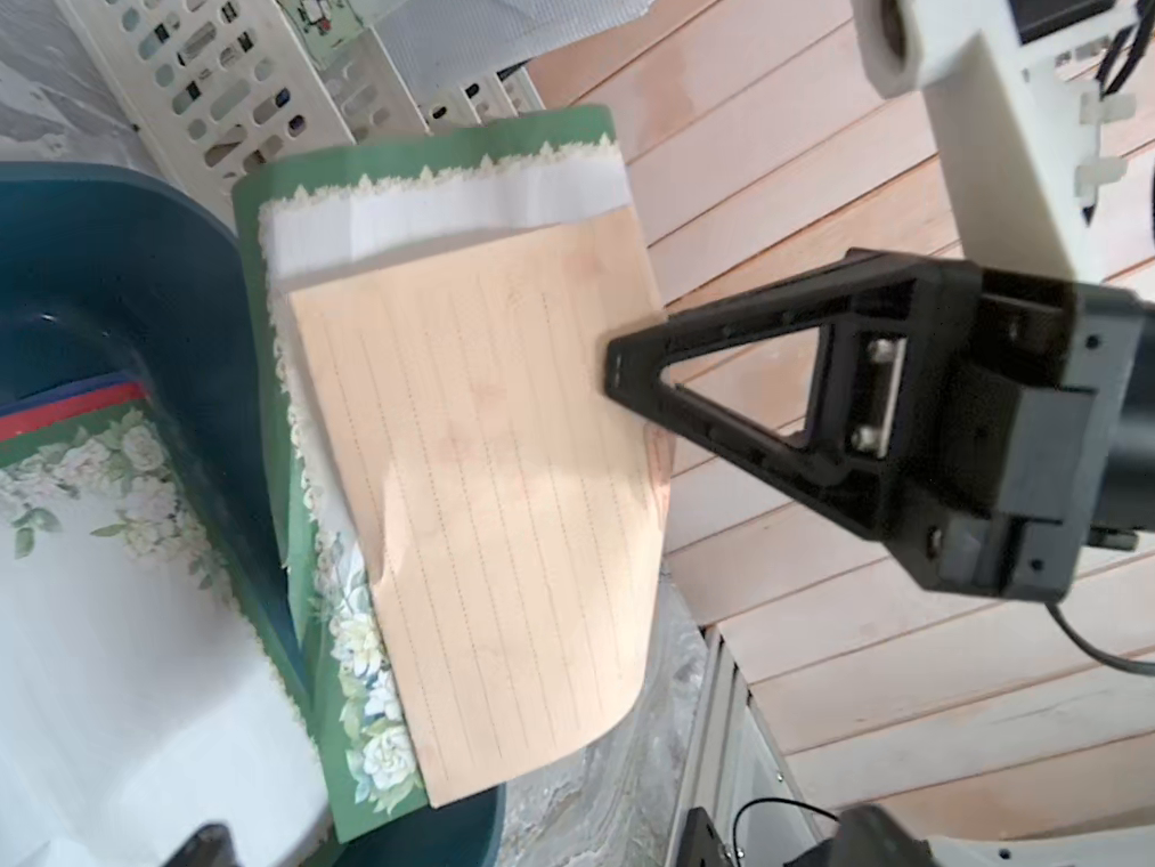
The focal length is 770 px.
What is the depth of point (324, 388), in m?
0.18
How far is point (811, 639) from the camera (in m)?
0.71
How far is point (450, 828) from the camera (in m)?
0.27
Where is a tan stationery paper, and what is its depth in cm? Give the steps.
Location: (504, 485)
Opposite edges: (460, 250), (592, 739)
Apparent span = √((592 − 460)² + (739 − 250)²) = 507 px
Physical span ≈ 12.9 cm
Distance = focal length × physical span / apparent span = 770 × 12.9 / 507 = 19.6 cm
